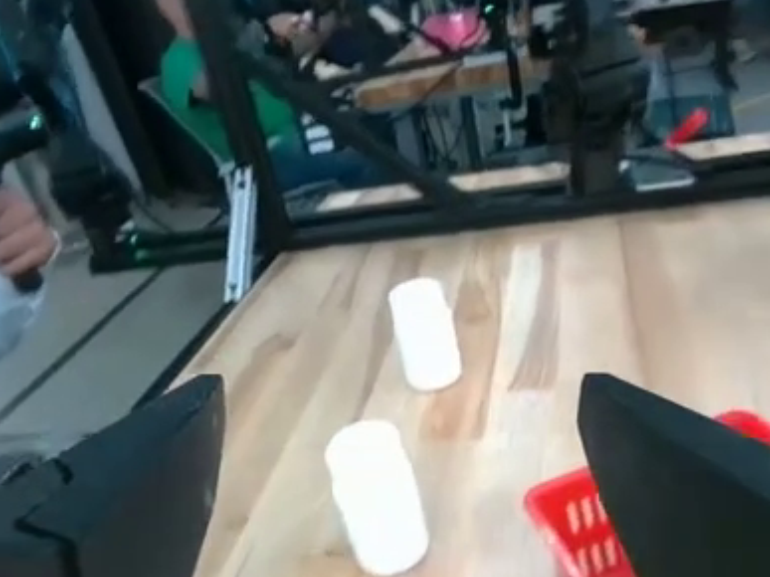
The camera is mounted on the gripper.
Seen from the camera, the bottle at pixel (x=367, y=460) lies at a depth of 0.303m.
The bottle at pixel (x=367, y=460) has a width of 0.040m.
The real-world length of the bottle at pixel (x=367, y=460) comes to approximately 0.079m.
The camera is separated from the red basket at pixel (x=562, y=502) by 0.279m.
